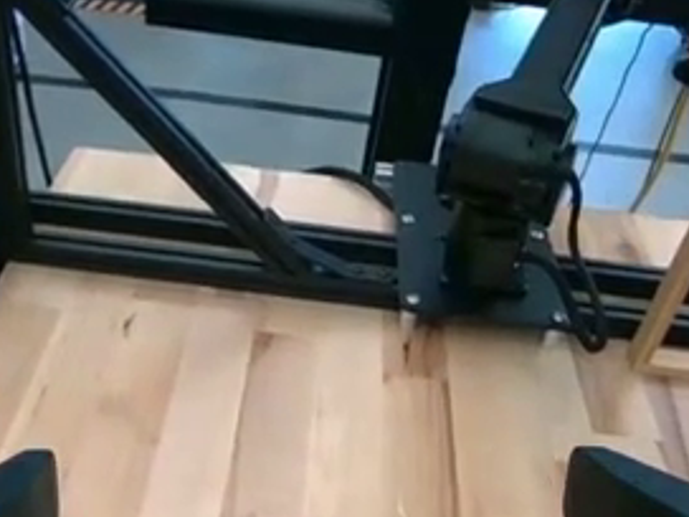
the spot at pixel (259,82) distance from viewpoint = 2789 millimeters
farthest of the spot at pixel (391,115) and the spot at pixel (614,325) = the spot at pixel (391,115)
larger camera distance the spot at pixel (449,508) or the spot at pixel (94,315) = the spot at pixel (94,315)
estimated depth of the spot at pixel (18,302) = 568 millimeters
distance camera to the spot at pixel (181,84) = 2707 millimeters
